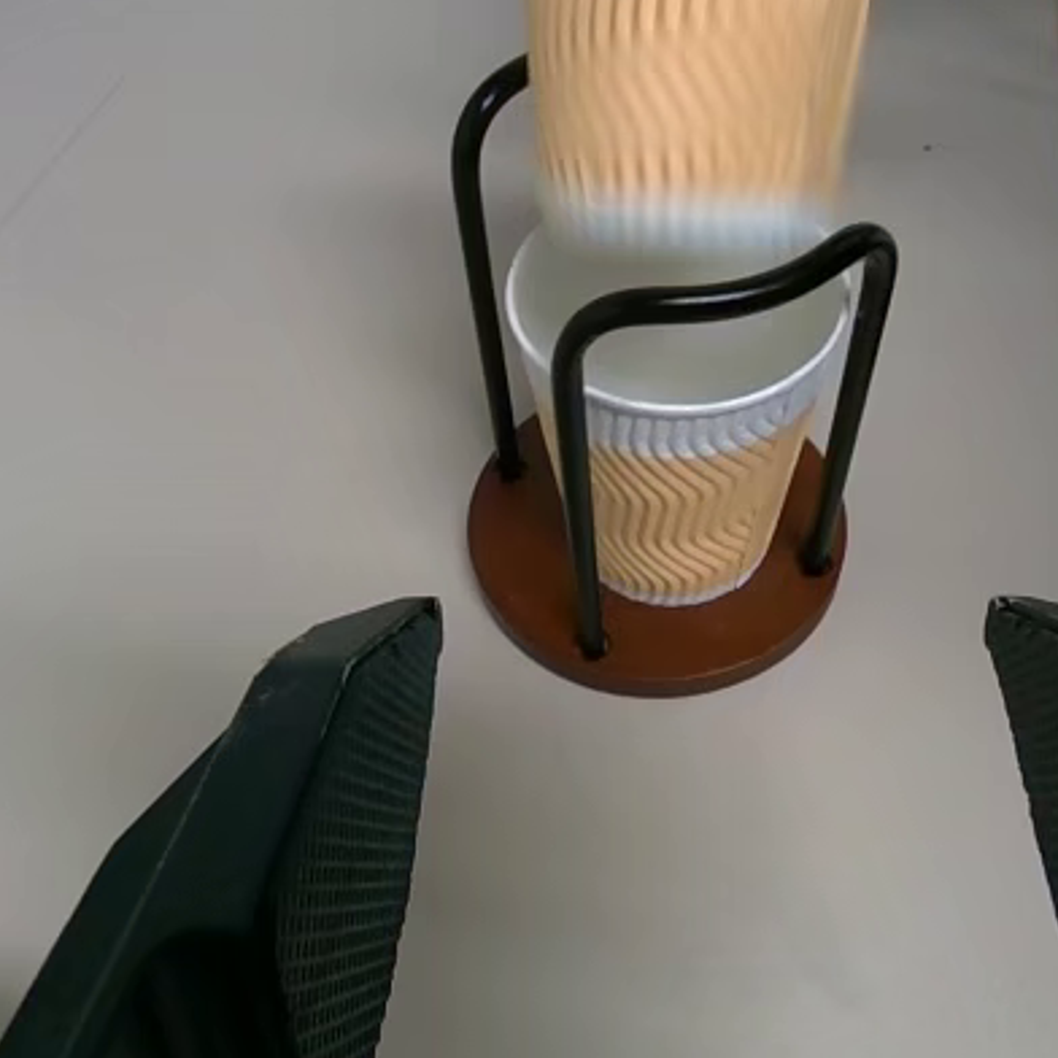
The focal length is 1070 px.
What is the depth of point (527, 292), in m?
0.220
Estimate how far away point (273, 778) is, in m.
0.068
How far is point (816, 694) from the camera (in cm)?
27.6
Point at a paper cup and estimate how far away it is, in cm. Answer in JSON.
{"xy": [692, 22], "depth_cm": 16.5}
